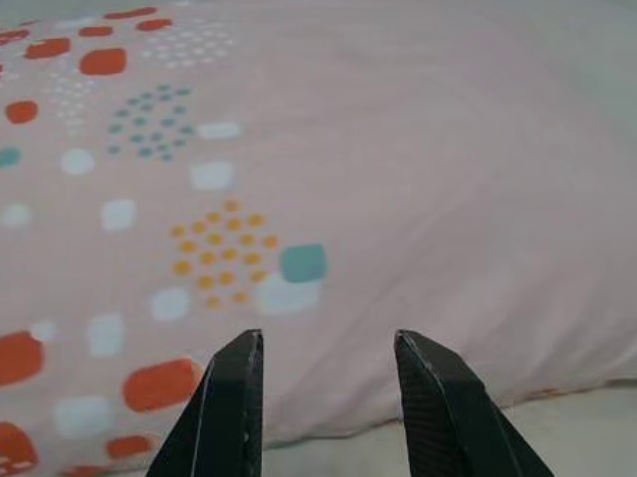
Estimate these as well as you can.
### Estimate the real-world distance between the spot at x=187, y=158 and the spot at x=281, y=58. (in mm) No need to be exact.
103

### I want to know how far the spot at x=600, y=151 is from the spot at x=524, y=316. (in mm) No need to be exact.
127

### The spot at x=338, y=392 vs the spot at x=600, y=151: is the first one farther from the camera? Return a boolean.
false

